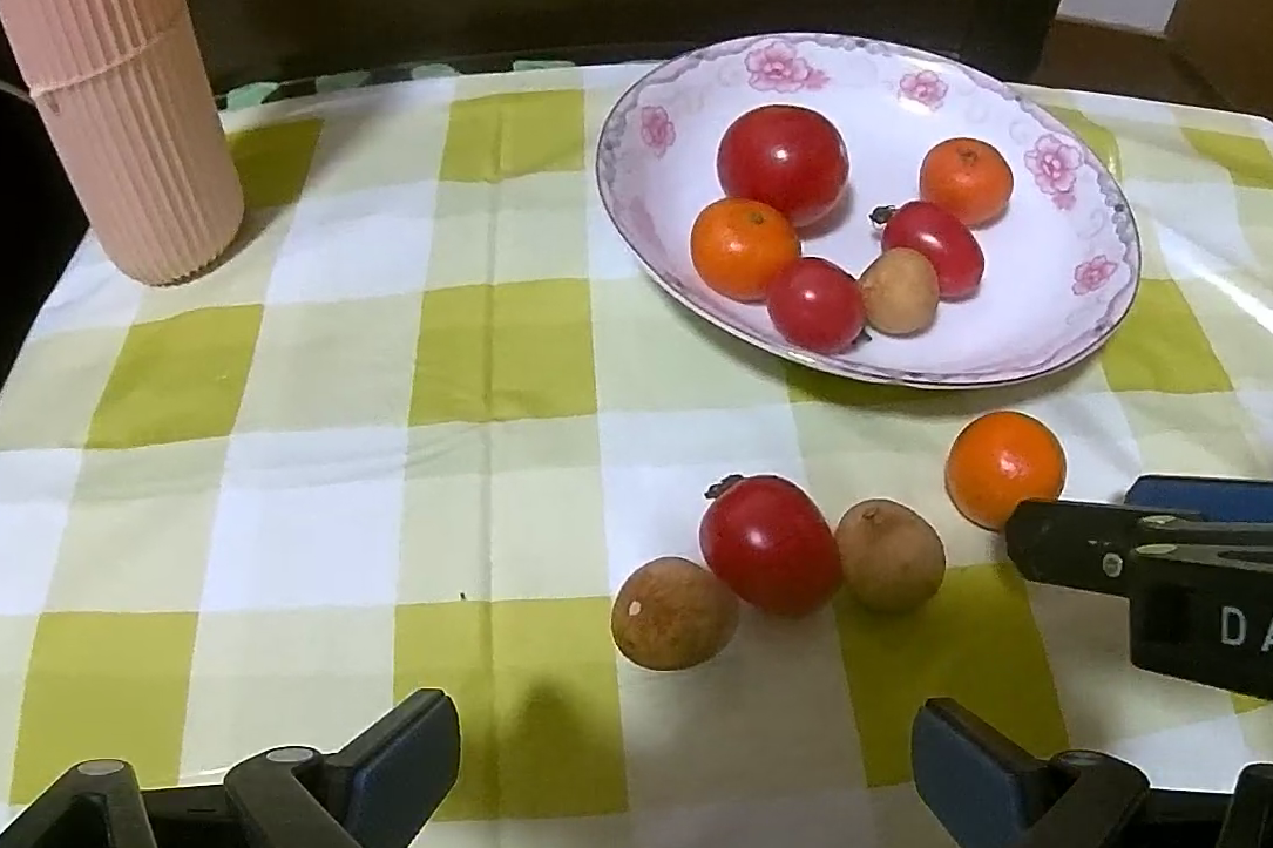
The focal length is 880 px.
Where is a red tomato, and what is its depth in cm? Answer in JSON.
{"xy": [767, 544], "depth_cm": 20.8}
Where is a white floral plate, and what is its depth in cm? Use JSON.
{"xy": [1061, 248], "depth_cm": 28.4}
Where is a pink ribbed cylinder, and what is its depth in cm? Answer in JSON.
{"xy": [155, 157], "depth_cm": 22.9}
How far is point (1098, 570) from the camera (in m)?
0.174
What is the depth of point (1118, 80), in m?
0.805
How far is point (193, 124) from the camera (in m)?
0.236
